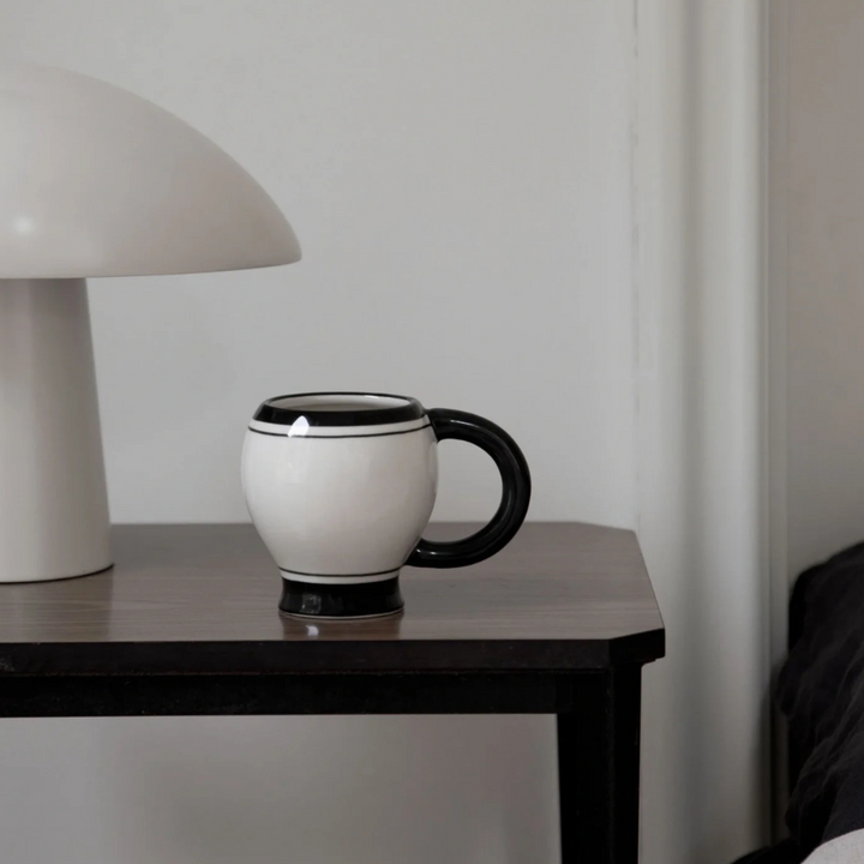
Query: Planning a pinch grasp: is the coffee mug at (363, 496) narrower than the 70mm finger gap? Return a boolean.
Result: false
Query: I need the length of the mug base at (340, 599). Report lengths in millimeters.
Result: approximately 55mm
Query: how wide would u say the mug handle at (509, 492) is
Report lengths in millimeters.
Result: approximately 52mm
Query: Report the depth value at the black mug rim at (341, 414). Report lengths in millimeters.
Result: approximately 825mm
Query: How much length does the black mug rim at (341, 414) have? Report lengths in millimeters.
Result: approximately 75mm
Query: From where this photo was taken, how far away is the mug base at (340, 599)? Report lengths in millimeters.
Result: approximately 846mm
